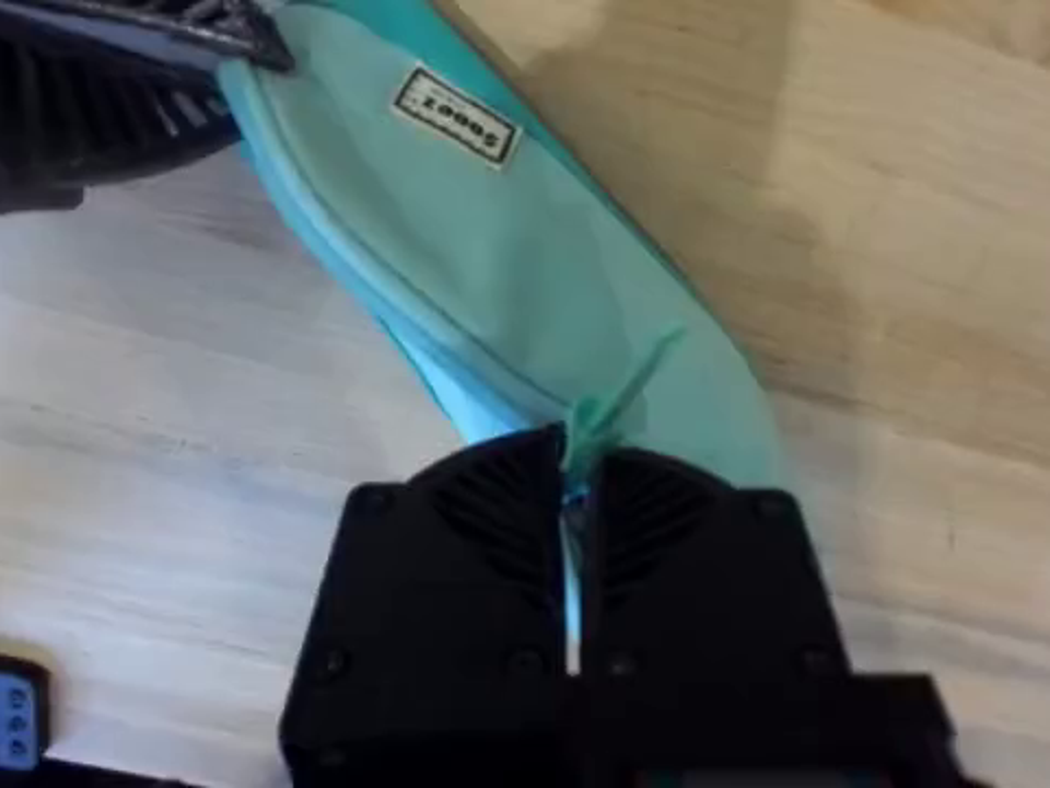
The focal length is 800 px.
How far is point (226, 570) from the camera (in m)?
0.36
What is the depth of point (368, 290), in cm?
20.1
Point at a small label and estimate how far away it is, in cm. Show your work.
Location: (432, 101)
Edges: (405, 86), (513, 153)
Apparent size = √((513 − 405)² + (153 − 86)²) = 127 px
True size ≈ 3.3 cm
Distance from the camera = focal length × true size ÷ apparent size = 800 × 3.3 ÷ 127 = 20.8 cm
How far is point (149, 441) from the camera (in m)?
0.33
